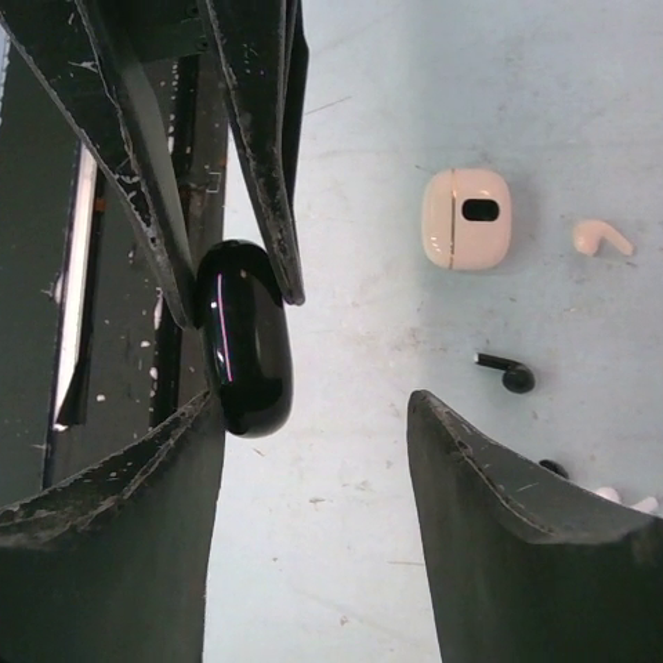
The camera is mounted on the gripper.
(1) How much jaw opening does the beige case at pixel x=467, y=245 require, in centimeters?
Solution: Something like 4.3cm.
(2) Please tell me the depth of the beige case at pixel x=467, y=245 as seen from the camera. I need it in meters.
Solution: Approximately 0.298m.
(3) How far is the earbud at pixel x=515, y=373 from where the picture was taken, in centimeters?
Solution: Looks like 29.1cm.
